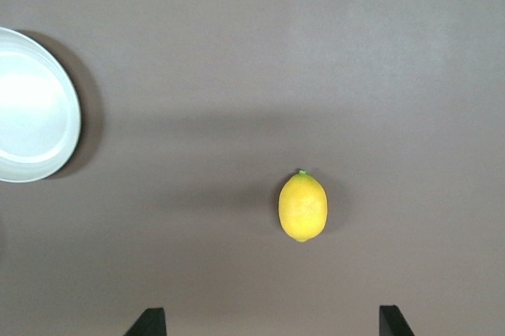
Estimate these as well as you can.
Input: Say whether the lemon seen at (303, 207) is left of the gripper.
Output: No.
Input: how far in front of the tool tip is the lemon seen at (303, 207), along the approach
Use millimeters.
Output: 279 millimeters.
